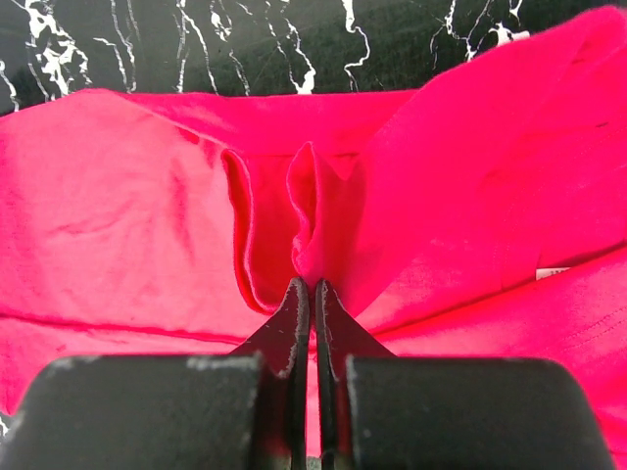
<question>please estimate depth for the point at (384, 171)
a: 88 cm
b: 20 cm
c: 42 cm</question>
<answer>b</answer>
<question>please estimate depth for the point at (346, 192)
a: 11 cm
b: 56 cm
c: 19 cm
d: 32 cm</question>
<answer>c</answer>
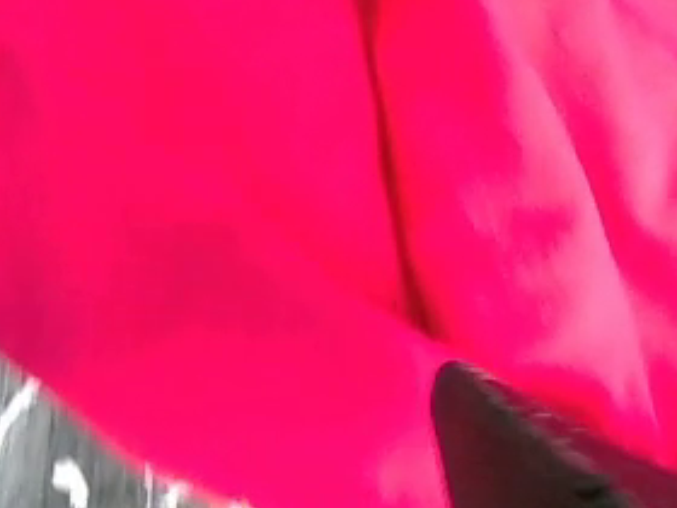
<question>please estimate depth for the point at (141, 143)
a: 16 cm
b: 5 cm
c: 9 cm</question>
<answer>a</answer>
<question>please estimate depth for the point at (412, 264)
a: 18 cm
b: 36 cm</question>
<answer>a</answer>
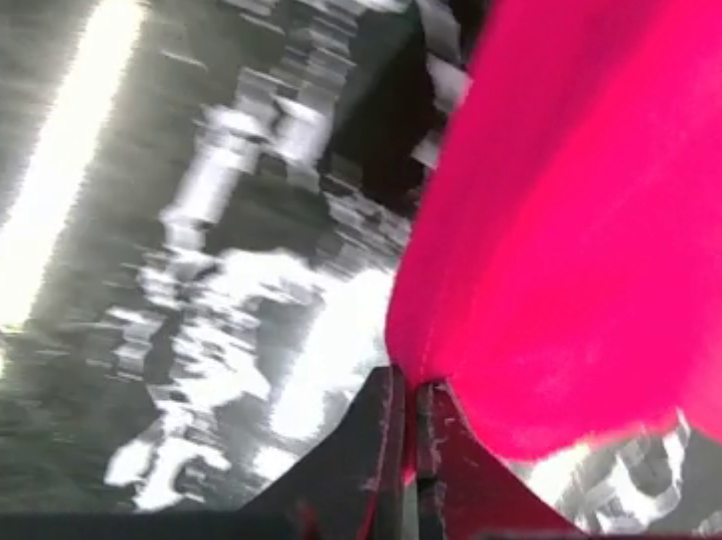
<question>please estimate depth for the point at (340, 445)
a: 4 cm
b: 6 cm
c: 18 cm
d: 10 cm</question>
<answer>d</answer>
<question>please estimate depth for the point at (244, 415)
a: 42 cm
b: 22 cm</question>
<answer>b</answer>
